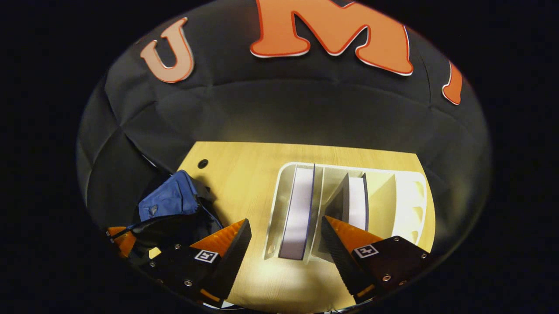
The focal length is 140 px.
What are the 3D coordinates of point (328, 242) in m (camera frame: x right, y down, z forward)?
(0.047, 0.092, 0.111)

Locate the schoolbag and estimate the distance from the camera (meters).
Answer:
[170, 203], 0.318 meters

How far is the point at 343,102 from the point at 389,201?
298mm

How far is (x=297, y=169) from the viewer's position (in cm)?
21.1

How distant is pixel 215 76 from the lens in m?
0.283

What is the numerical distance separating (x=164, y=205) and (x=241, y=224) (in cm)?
38.5

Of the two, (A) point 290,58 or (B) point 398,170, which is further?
(B) point 398,170

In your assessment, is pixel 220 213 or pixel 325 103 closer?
pixel 325 103

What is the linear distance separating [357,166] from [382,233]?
11.96 inches

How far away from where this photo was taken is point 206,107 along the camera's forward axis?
39.4 centimetres

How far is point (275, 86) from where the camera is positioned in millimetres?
308

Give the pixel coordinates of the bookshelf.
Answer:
(406, 196)

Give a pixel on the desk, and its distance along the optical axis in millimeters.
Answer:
(244, 174), 491 millimeters

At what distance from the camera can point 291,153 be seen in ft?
1.742

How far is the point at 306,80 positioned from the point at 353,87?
0.375 ft

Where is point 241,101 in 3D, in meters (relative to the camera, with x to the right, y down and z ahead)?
(-0.116, -0.201, 0.375)

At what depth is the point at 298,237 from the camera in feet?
0.466

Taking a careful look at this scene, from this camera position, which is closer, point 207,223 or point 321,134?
point 207,223

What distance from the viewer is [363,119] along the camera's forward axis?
357 millimetres

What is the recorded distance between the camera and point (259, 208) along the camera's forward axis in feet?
1.333
